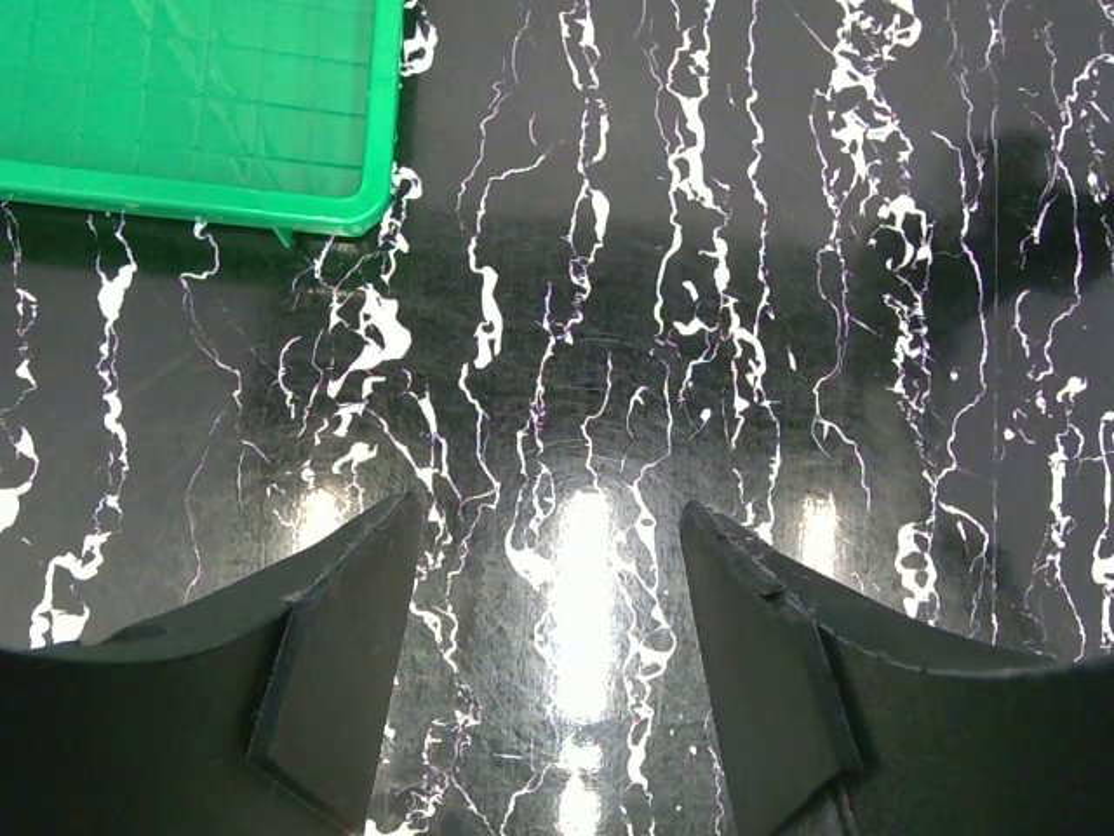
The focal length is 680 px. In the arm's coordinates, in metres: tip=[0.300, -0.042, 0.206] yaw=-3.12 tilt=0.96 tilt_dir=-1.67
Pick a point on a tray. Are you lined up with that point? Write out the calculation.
Tray: pixel (227, 112)
Where the gripper would land if lowered vertically: (487, 495)
Error right in the image ≈ -0.133 m
Error up in the image ≈ 0.187 m
Image right, in the arm's axes = (cos(yaw), sin(yaw)) = (cos(-3.12), sin(-3.12)) = (-1.000, -0.022)
Image up, in the arm's axes = (-sin(yaw), cos(yaw)) = (0.022, -1.000)
Move = error right × image right + error up × image up = -0.133 × (-1.000, -0.022) + 0.187 × (0.022, -1.000) = (0.137, -0.184) m
Target = tip + move = (0.300, -0.042) + (0.137, -0.184) = (0.437, -0.226) m
Distance to move = √(0.137² + (-0.184)²) = 0.229 m
Lined up (within 0.02 m)? 0.229 ≥ 0.02, so no
